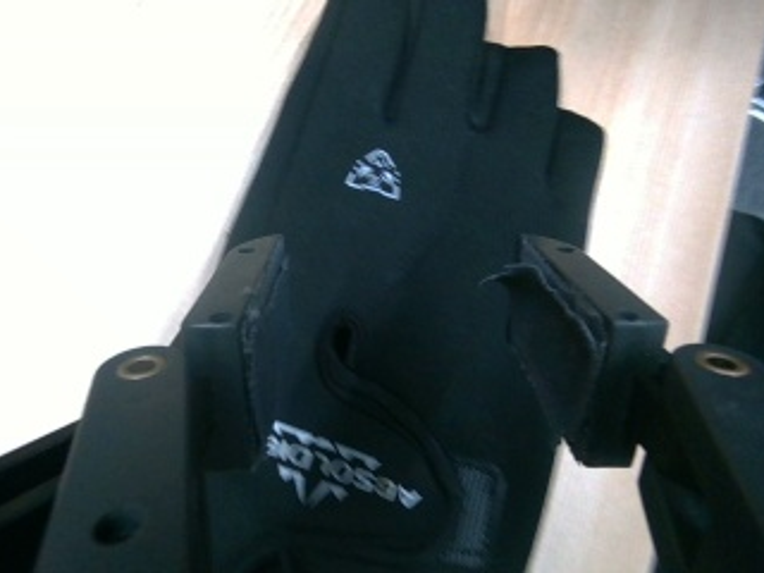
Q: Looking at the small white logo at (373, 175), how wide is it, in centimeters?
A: about 1.5 centimeters
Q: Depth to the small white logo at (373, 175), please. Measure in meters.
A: about 0.161 meters
